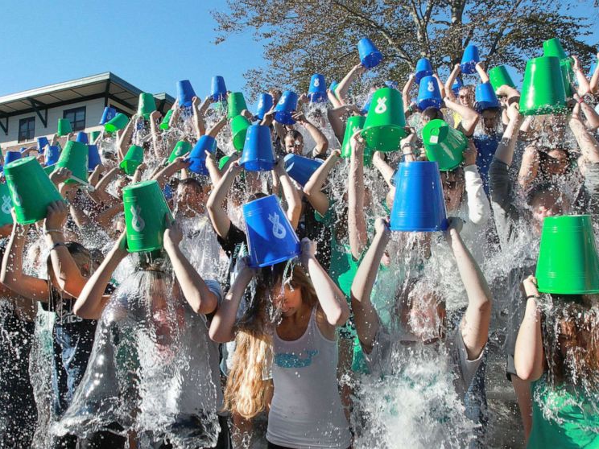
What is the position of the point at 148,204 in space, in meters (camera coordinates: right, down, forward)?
(-0.69, -0.09, 2.44)

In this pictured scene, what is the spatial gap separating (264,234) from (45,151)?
7.06m

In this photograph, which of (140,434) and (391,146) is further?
(391,146)

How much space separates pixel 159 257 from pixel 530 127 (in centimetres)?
296

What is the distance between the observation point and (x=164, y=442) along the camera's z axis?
2.32 metres

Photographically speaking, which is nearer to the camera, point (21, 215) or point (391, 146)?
point (21, 215)

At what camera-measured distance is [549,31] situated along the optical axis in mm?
13173

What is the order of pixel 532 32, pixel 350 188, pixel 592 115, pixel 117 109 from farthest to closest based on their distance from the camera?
1. pixel 117 109
2. pixel 532 32
3. pixel 592 115
4. pixel 350 188

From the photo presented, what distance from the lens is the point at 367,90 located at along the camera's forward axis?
1363 cm

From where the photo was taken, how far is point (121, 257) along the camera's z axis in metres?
2.55

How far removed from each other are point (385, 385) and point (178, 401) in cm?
93

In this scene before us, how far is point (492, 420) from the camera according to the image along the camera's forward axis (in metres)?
3.55

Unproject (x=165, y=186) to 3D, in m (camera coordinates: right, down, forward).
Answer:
(-1.14, -0.33, 4.57)

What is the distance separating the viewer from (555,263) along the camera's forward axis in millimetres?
2124

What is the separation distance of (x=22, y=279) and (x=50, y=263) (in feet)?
0.95

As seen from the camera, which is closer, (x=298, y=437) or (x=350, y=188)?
(x=298, y=437)

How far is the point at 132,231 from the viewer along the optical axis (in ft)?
8.00

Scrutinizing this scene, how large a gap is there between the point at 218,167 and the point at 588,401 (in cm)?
289

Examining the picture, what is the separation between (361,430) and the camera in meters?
2.70

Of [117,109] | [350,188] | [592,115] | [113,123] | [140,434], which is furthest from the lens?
[117,109]

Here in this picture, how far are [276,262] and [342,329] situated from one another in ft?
3.09

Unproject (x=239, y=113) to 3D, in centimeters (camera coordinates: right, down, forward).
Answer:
(-69, -127, 621)

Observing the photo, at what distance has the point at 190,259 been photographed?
13.3 feet
